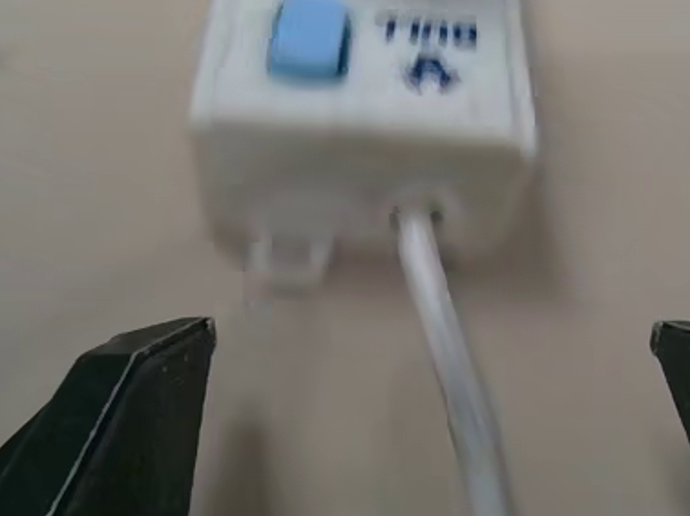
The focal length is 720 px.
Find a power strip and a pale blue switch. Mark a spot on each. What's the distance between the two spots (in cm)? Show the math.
Power strip: at (362, 88), depth ≈ 11.8 cm
Pale blue switch: at (309, 33), depth ≈ 12.0 cm
Difference in the image plane ≈ 1.3 cm
Depth difference = 12.0 − 11.8 = 0.2 cm
Distance = √(difference in the image plane² + depth difference²) = √(1.3² + 0.2²) = 1.3 cm
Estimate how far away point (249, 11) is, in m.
0.125
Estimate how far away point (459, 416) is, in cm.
11.4
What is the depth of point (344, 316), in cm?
13.7
